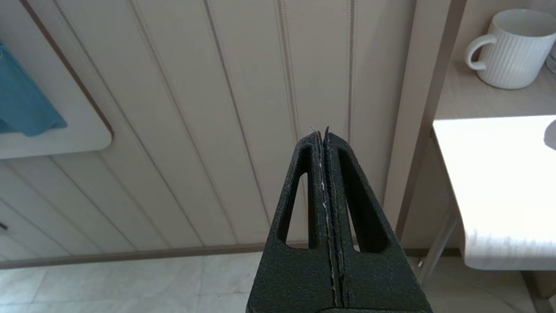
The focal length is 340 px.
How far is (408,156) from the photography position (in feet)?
1.797

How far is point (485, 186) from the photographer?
1.310 feet

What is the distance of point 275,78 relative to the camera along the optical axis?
0.620 meters

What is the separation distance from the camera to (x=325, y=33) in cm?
55.4

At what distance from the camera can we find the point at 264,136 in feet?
2.373

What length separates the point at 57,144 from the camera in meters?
0.715

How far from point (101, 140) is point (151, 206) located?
0.249 meters

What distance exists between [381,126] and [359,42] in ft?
0.642

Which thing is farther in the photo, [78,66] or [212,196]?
[212,196]

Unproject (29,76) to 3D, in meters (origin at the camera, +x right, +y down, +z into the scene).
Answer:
(-0.429, -0.138, 0.600)

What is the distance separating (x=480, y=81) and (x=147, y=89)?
57.0 cm

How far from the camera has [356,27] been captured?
544mm

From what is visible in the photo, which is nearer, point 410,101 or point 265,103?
point 410,101

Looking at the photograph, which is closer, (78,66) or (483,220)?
(483,220)

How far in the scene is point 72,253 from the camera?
1.063 metres

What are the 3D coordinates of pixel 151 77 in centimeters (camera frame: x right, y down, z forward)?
(-22.5, -14.1, 61.7)

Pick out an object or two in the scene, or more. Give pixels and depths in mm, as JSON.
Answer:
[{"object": "mug", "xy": [514, 47], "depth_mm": 451}]

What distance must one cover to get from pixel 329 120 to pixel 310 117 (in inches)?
1.57
